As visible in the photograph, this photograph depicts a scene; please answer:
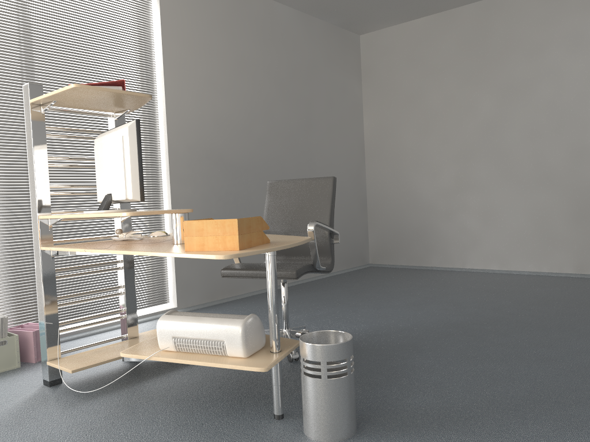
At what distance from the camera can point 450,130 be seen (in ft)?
19.4

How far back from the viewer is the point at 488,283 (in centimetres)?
501

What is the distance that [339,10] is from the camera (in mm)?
5681

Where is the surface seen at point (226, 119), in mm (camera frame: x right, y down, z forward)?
(-643, -945, 4775)

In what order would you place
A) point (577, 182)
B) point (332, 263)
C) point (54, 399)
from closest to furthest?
point (54, 399), point (332, 263), point (577, 182)

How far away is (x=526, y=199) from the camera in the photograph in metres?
5.41

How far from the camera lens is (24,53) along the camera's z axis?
136 inches

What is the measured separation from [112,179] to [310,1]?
3.75 metres

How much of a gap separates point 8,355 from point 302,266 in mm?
1791

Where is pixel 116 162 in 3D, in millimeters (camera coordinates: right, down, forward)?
(-841, -275, 2403)

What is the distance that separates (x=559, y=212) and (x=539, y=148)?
2.27 ft

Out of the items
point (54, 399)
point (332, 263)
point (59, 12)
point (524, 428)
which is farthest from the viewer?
point (59, 12)

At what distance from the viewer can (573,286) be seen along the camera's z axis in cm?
463

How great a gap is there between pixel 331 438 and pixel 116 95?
1843 millimetres

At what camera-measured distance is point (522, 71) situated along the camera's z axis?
211 inches

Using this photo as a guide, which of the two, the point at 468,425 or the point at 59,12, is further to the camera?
the point at 59,12

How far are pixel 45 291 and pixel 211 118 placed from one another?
8.00 ft

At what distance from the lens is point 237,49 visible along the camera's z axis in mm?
4892

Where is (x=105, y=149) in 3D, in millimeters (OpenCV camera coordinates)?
(-934, -350, 2512)

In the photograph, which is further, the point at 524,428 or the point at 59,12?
the point at 59,12

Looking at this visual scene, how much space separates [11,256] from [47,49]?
1.46 meters

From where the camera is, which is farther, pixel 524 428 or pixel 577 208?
pixel 577 208

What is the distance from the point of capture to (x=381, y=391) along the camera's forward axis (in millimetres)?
2375
